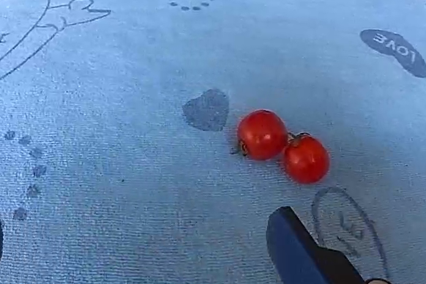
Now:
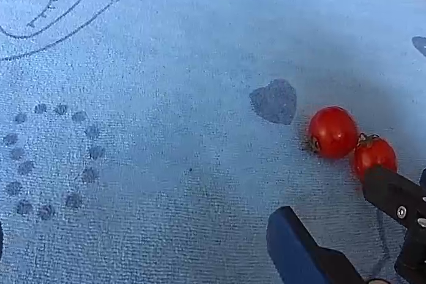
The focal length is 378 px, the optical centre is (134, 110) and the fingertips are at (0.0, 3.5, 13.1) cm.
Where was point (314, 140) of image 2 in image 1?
[241, 143]
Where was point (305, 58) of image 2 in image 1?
[240, 65]
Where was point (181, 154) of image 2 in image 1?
[114, 167]
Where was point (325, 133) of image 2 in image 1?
[252, 136]
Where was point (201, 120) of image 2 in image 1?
[133, 134]
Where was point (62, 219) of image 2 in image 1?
[10, 230]
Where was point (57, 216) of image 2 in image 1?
[6, 228]
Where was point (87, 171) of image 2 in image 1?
[31, 188]
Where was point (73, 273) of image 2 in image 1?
[20, 276]
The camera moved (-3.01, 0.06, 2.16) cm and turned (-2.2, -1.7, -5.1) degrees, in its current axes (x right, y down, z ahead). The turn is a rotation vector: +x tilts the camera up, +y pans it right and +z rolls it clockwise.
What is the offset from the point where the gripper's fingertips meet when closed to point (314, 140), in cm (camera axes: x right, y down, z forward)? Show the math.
Match in image 1: (241, 143)
Lens distortion: too large to triangulate
Depth by eye: about 18.1 cm
Right of the camera: about 9.4 cm
Down from the camera: about 1.6 cm
From the fingertips = (right, down, depth) - fingertips = (9.4, 1.6, 18.1) - (0.0, 3.5, 13.1) = (9.4, -1.9, 5.0) cm
Between the fingers? no
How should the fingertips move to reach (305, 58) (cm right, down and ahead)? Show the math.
Match in image 1: (240, 65)
Lens distortion: too large to triangulate
Depth by eye: about 24.6 cm
Right of the camera: about 12.1 cm
Down from the camera: about -3.7 cm
From the fingertips = (right, down, depth) - fingertips = (12.1, -3.7, 24.6) - (0.0, 3.5, 13.1) = (12.1, -7.2, 11.5) cm
Between the fingers? no
